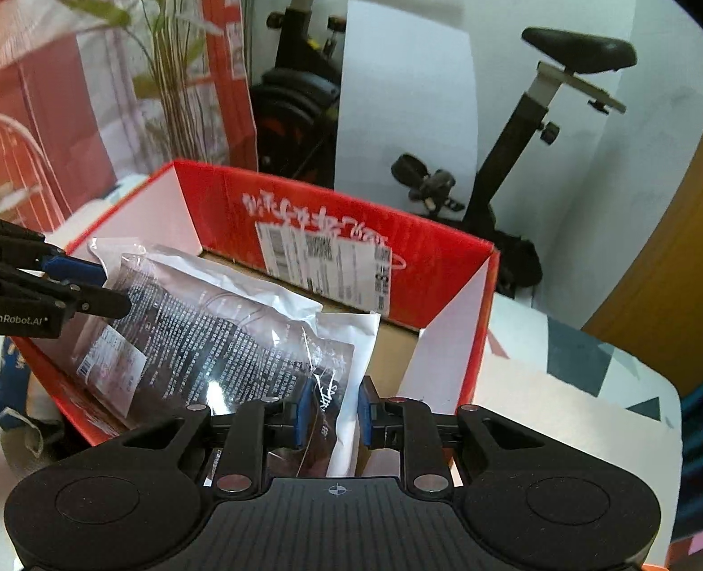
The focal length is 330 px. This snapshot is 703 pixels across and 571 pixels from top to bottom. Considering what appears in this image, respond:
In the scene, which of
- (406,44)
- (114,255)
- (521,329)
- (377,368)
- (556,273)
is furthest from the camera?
(556,273)

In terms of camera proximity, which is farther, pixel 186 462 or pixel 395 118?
pixel 395 118

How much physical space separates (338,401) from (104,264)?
0.669ft

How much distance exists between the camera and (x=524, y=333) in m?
0.334

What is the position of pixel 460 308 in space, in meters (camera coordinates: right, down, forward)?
(0.077, 0.016, 0.227)

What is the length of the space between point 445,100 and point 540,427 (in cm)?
70.9

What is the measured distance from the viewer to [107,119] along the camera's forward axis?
0.423 meters

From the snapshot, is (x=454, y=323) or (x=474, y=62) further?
(x=474, y=62)

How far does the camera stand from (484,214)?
0.803 m

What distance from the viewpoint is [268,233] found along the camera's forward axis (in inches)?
11.74

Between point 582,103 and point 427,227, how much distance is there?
0.895 m

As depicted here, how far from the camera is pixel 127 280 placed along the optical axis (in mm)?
210

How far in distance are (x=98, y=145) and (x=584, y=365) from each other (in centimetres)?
80.1

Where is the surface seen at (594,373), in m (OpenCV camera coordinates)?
(0.281, 0.095, 0.301)

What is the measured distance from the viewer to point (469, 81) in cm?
68.2

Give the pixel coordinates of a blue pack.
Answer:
(8, 360)

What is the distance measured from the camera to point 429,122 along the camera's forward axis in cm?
69.4

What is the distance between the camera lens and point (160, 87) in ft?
1.609
